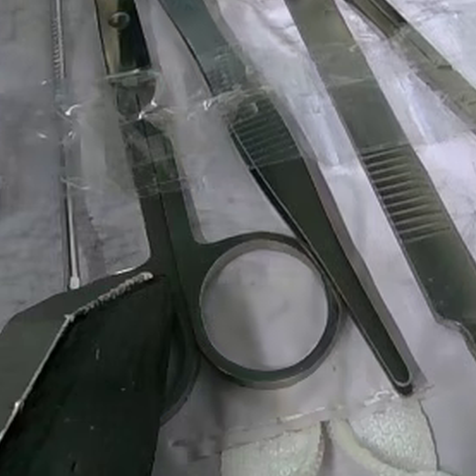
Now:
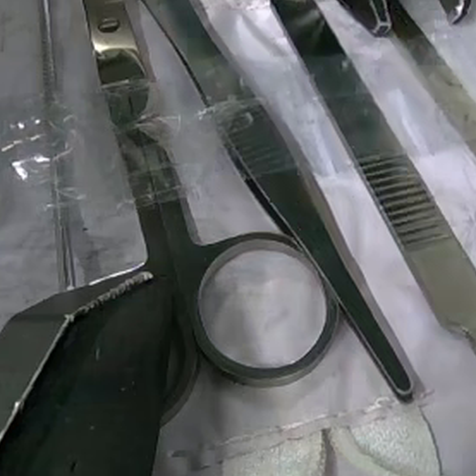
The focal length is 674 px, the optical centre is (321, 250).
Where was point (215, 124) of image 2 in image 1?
[221, 114]
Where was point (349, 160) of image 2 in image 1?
[353, 150]
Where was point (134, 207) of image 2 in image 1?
[138, 198]
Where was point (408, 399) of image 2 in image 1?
[407, 392]
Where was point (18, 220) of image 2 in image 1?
[25, 209]
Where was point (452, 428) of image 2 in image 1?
[451, 422]
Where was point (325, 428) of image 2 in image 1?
[324, 421]
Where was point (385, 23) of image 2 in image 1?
moved
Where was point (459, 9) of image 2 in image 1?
moved
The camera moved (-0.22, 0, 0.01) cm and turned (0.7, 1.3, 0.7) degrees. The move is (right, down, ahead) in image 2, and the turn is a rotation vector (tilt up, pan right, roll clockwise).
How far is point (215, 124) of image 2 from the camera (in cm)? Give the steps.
Match in image 1: (221, 114)
Lens distortion: small
With the camera's turn undone = (221, 114) rotated by (-0.7, -1.3, -0.7) degrees = (204, 123)
Disparity in x = 204 - 215 = -11 px
Pixels from centre = 204 - 321 = -117 px
Depth = (focal length * move right - pixels from centre * move ahead) / disparity = (674 * (-0.22) - (-117) * 0.01) / (-11) = (-148.28 - (-1.17)) / (-11) = -147.11 / (-11) = 13.4 cm
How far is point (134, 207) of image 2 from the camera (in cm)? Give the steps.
Match in image 1: (138, 198)
Lens distortion: small
With the camera's turn undone = (138, 198) rotated by (-0.7, -1.3, -0.7) degrees = (121, 208)
Disparity in x = 121 - 134 = -13 px
Pixels from centre = 121 - 321 = -200 px
Depth = (focal length * move right - pixels from centre * move ahead) / disparity = (674 * (-0.22) - (-200) * 0.01) / (-13) = (-148.28 - (-2)) / (-13) = -146.28 / (-13) = 11.3 cm
